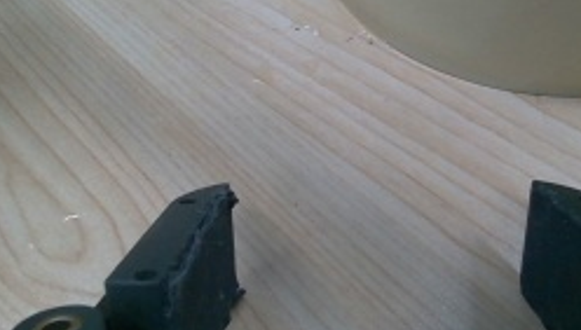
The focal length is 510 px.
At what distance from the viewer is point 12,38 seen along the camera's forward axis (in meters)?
0.154

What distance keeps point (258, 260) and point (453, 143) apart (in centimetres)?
5.5

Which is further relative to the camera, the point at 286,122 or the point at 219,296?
the point at 286,122

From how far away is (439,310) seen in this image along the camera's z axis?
10.1 cm

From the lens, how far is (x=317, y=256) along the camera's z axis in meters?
0.110

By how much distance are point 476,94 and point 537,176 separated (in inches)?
1.09

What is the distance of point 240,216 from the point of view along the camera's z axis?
117mm

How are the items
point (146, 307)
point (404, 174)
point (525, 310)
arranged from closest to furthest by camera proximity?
point (146, 307) → point (525, 310) → point (404, 174)

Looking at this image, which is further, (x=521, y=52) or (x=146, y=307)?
(x=521, y=52)

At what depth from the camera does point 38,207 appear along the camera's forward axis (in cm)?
12.2

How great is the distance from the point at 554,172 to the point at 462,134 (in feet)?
0.077

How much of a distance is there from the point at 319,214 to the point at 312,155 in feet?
0.053

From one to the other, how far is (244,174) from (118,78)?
4.8 centimetres

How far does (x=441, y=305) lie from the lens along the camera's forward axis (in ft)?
0.334

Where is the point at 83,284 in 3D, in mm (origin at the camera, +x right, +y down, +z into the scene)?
(-43, 25, 111)

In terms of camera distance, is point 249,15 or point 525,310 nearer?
point 525,310

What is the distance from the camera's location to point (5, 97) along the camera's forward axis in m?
0.142

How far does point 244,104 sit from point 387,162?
4.0 centimetres

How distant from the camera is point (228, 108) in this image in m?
0.134

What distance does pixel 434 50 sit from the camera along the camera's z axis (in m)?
0.132

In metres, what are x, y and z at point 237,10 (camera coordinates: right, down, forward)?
(-0.015, -0.046, 0.154)

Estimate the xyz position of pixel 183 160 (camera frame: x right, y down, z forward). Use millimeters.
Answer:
(-25, -1, 126)

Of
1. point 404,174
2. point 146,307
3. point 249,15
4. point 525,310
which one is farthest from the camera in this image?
point 249,15
